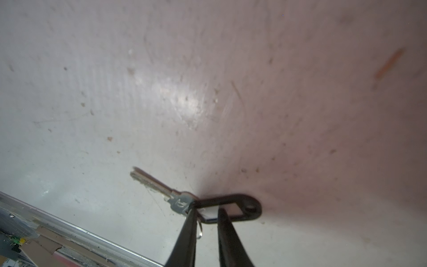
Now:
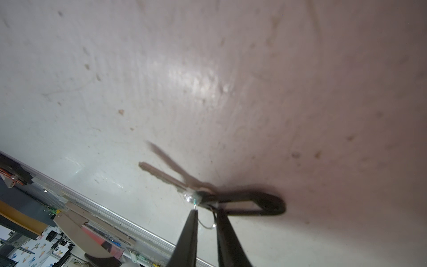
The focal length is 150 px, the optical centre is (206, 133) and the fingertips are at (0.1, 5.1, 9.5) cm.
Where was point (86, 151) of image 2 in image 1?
[70, 172]
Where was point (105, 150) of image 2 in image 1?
[90, 170]
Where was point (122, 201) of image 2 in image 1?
[102, 220]
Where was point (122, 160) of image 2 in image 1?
[107, 178]
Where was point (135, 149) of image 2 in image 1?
[120, 169]
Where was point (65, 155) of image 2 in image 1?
[46, 176]
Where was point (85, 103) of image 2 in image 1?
[76, 131]
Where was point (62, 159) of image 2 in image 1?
[40, 180]
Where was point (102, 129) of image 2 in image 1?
[90, 152]
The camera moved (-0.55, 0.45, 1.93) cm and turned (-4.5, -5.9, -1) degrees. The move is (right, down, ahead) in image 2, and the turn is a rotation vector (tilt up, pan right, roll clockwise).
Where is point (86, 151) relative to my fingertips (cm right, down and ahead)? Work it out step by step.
Same point in image 1: (70, 172)
Lens distortion: small
Corrected for the turn = (70, 172) rotated by (4.5, 5.9, 1) degrees = (97, 155)
Parallax in x = 97 - 86 = 11 px
Pixels from centre = 97 - 206 = -109 px
Depth = (focal length × move right - pixels from centre × move ahead) / parallax = (150 × (-0.55) - (-109) × 1.93) / 11 = (-82.5 - (-210.37)) / 11 = 127.87 / 11 = 11.6 cm
Right of the camera = (x - centre x) × depth / focal length = (86 - 206) × 11.6 / 150 = -9.3 cm
Down from the camera = (y - centre y) × depth / focal length = (151 - 133) × 11.6 / 150 = 1.4 cm
From the fingertips = (right, down, depth) - fingertips = (-9.3, 1.4, 11.6) - (0.1, 5.1, 9.5) = (-9.4, -3.7, 2.1) cm
Is that point where the fingertips would close? no
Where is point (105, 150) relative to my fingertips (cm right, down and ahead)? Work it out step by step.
Same point in image 1: (90, 170)
Lens distortion: small
Corrected for the turn = (90, 170) rotated by (4.5, 5.9, 1) degrees = (114, 154)
Parallax in x = 114 - 105 = 9 px, too small to triangulate
Estimated depth ≈ 10.3 cm
Right of the camera = (x - centre x) × depth / focal length = (105 - 206) × 10.3 / 150 = -6.9 cm
Down from the camera = (y - centre y) × depth / focal length = (150 - 133) × 10.3 / 150 = 1.2 cm
From the fingertips = (right, down, depth) - fingertips = (-6.9, 1.2, 10.3) - (0.1, 5.1, 9.5) = (-7.0, -3.9, 0.8) cm
Is that point where the fingertips would close? no
